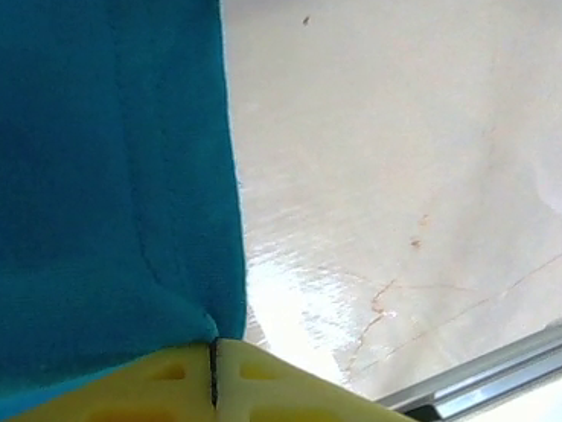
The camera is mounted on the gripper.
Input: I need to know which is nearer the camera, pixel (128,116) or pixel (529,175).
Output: pixel (128,116)
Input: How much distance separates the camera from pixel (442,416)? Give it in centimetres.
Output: 36.2
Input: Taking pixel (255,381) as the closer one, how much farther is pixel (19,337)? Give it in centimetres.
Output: 7.3
